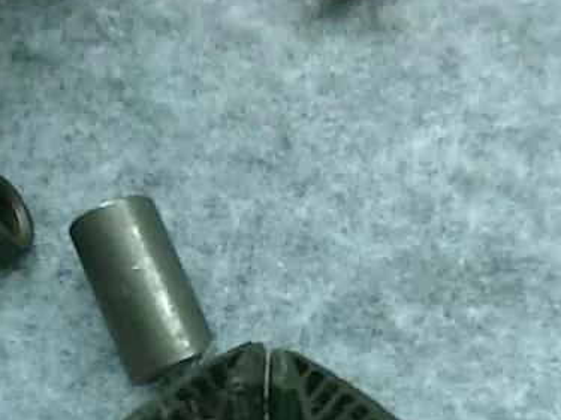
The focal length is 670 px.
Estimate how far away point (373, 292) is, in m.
0.14
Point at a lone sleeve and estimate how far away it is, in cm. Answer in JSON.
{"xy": [138, 289], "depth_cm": 12.9}
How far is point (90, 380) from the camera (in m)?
0.14
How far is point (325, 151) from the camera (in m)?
0.14
